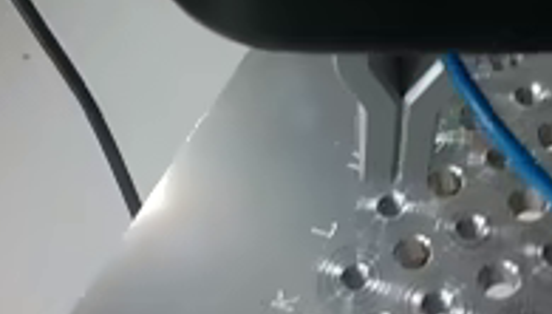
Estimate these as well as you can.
Prompt: Would you say pixel x=250, y=256 or pixel x=270, y=80 is farther from the camera? Answer in a sentence.
Response: Comparing pixel x=250, y=256 with pixel x=270, y=80, the object at greater depth is pixel x=270, y=80.

Prompt: Looking at this photo, what's the depth of pixel x=329, y=137? Answer in a sentence.
Response: As far as I can tell, pixel x=329, y=137 is 22.2cm from the camera.

Prompt: What depth would a depth sensor at the camera report for pixel x=259, y=284? Tell me briefly.
Response: From the lens, pixel x=259, y=284 is about 20.2cm away.

